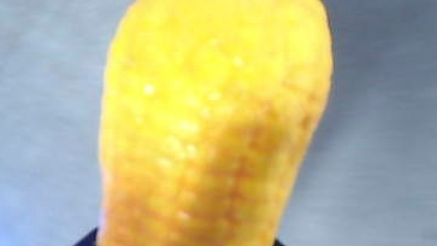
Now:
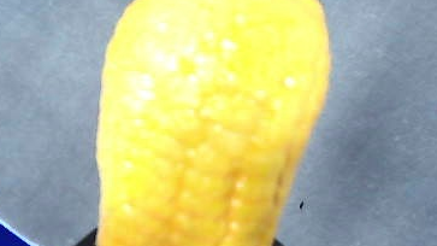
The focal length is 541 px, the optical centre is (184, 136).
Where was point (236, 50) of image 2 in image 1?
moved
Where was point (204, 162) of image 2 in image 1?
moved
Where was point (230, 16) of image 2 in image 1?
moved
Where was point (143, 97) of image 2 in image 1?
moved
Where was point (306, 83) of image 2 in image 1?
moved
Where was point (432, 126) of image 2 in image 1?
out of view
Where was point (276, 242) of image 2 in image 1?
on the gripper
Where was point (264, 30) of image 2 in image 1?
moved
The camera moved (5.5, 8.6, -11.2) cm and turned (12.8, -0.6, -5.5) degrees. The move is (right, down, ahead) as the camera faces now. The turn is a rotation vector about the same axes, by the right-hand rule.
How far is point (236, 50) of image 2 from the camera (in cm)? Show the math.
Match in image 1: it moved, so can't triangulate
Estimated depth ≈ 8.7 cm
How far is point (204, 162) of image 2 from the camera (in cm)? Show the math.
Match in image 1: it moved, so can't triangulate
Estimated depth ≈ 9.0 cm
